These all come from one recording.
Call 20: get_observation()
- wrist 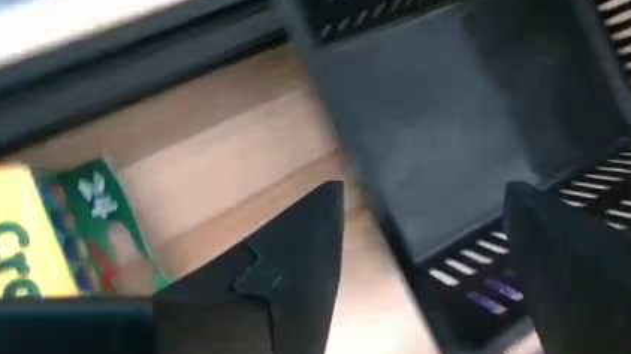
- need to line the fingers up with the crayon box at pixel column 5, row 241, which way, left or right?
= left
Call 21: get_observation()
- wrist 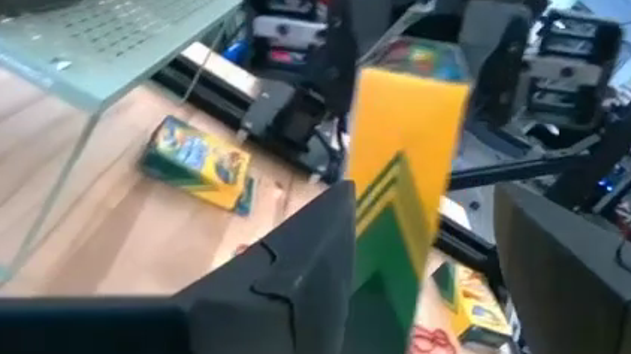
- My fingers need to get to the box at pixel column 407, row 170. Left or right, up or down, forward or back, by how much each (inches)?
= 0.2 to the left; 0.0 up; 0.7 forward
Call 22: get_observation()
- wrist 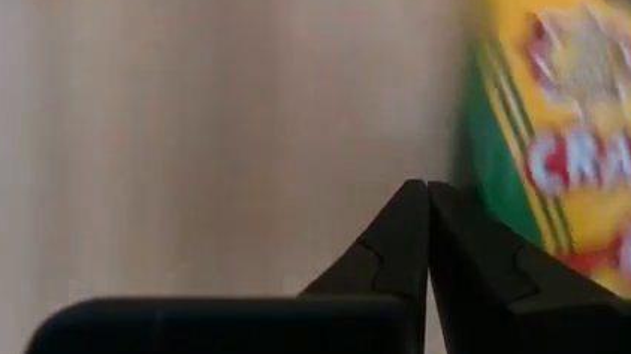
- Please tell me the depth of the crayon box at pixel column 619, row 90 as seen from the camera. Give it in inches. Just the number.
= 4.1
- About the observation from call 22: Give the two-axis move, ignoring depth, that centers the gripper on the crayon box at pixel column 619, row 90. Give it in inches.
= 1.6 to the right; 1.0 up
